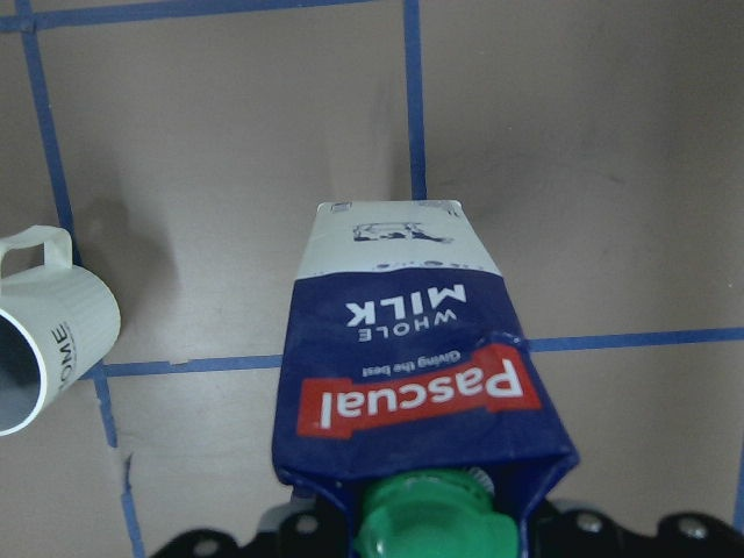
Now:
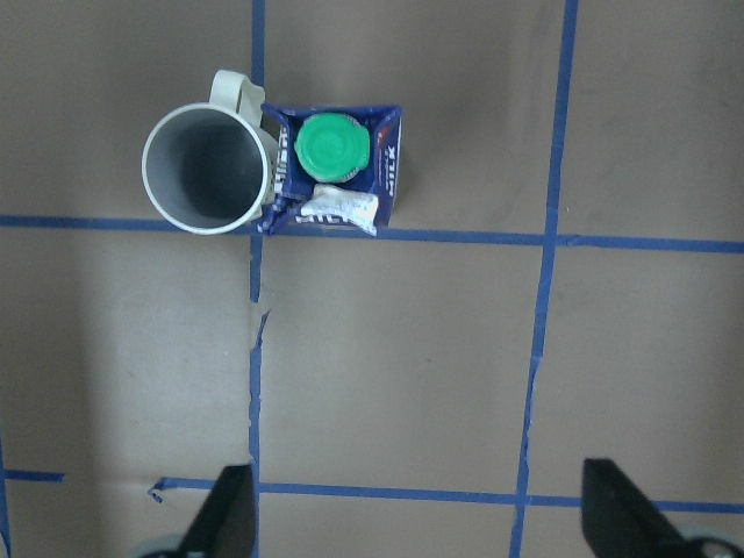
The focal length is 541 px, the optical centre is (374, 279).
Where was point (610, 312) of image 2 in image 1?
hidden
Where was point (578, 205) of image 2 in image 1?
hidden
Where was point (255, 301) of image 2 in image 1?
[114, 447]
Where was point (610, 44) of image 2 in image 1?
[468, 126]
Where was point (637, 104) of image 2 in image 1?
[510, 191]
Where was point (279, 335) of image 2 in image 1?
[147, 478]
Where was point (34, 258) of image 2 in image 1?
out of view
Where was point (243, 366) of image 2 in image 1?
[116, 512]
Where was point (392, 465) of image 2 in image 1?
out of view
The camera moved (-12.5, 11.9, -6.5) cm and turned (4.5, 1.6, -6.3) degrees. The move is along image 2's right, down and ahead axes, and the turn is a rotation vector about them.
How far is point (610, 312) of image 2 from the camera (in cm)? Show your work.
Same point in image 1: hidden, so can't triangulate
Estimated depth ≈ 46.2 cm
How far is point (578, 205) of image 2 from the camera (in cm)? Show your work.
Same point in image 1: hidden, so can't triangulate
Estimated depth ≈ 44.6 cm
